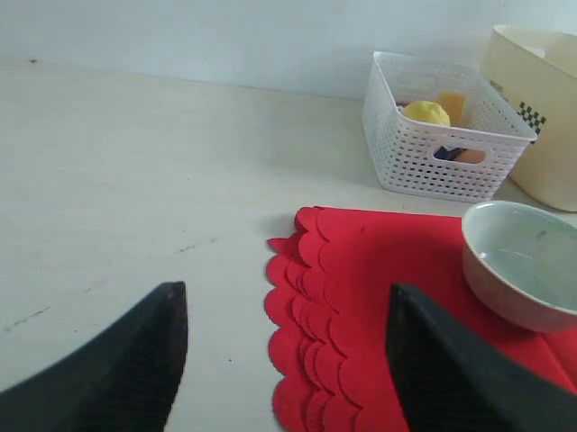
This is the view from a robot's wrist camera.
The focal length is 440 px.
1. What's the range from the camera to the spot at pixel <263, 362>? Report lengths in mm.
The depth is 297 millimetres.
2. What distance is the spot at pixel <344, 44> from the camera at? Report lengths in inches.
Close to 24.9 inches.
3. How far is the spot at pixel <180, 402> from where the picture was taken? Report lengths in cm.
Around 26.7 centimetres.
